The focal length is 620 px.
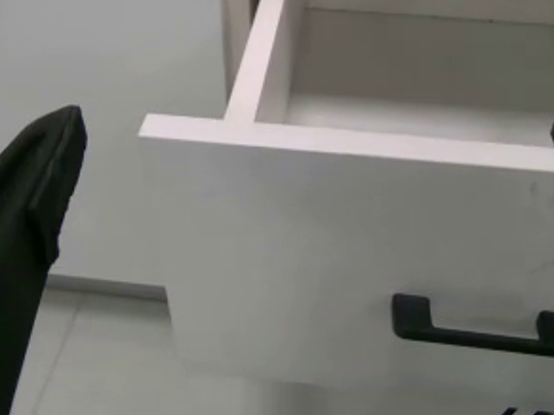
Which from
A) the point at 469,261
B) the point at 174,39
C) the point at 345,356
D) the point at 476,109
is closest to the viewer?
the point at 469,261

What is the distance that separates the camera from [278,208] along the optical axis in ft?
1.05

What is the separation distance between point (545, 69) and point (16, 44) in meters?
0.51

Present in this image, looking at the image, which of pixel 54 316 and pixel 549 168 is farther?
pixel 54 316

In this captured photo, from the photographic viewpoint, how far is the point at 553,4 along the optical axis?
662mm

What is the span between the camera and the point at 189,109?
1.819ft

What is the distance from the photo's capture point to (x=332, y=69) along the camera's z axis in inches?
24.60

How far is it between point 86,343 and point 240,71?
0.52 metres

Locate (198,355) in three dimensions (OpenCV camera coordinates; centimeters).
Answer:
(-5.2, 9.7, 42.0)

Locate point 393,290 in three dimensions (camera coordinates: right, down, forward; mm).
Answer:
(65, 46, 354)

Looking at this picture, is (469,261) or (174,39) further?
(174,39)

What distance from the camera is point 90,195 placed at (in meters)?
0.65

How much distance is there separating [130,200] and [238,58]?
209mm

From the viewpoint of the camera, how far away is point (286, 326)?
0.39 metres

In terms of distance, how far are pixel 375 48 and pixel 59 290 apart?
20.57 inches

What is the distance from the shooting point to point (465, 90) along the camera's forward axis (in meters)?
0.61

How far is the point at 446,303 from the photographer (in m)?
0.36

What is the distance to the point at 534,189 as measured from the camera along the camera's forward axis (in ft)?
0.96

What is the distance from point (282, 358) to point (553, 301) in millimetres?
169

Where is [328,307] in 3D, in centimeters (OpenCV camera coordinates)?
(3.0, 5.8, 37.0)

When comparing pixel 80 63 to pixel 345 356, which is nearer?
pixel 345 356

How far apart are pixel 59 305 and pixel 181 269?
53.5 cm

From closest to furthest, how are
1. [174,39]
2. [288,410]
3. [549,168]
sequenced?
1. [549,168]
2. [174,39]
3. [288,410]
